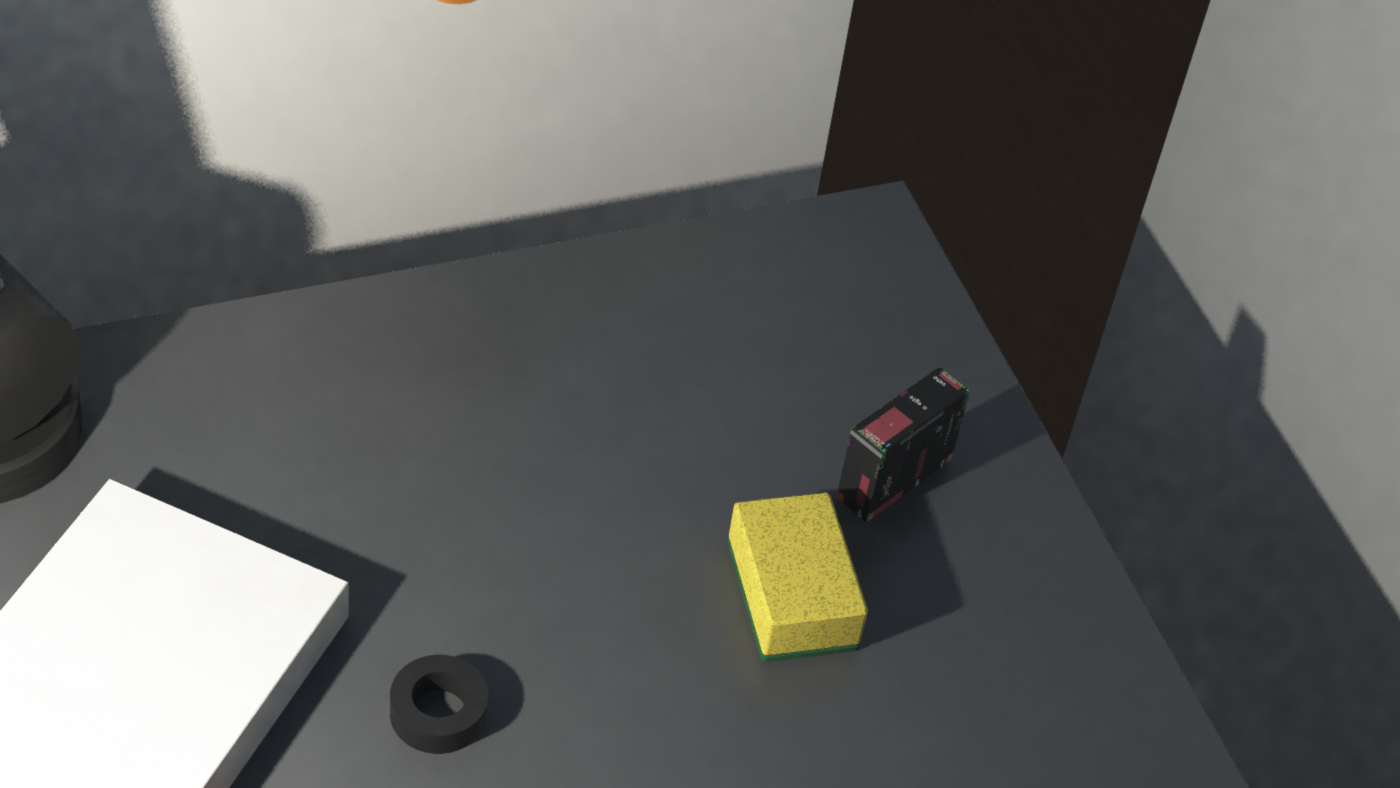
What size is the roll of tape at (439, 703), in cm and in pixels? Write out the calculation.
Actual size ≈ 6.0 cm
Opposite edges: (439, 655), (439, 753)
Size in pixels = 753 − 655 = 98 px
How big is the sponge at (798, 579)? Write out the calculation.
Actual size ≈ 10.2 cm
Opposite edges: (775, 498), (820, 654)
Size in pixels = √((820 − 775)² + (654 − 498)²) = 162 px
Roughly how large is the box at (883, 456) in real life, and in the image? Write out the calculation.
Actual size ≈ 10.3 cm
Opposite edges: (837, 491), (968, 394)
Size in pixels = √((968 − 837)² + (491 − 394)²) = 163 px
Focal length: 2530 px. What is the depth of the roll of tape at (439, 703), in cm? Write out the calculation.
Depth = focal length × actual size / size in pixels = 2530 × 6.0 / 98 = 154.9 cm
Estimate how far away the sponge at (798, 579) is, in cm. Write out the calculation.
Depth = focal length × actual size / size in pixels = 2530 × 10.2 / 162 = 159.3 cm
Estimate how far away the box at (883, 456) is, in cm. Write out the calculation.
Depth = focal length × actual size / size in pixels = 2530 × 10.3 / 163 = 159.9 cm
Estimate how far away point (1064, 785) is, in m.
1.49
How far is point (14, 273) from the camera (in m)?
1.51
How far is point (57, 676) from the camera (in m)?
1.43
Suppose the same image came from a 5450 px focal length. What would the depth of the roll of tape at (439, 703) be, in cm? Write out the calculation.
Depth = focal length × actual size / size in pixels = 5450 × 6.0 / 98 = 333.7 cm
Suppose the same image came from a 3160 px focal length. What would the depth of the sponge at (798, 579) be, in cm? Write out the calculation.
Depth = focal length × actual size / size in pixels = 3160 × 10.2 / 162 = 199.0 cm
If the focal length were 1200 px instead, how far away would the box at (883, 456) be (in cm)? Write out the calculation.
Depth = focal length × actual size / size in pixels = 1200 × 10.3 / 163 = 75.8 cm
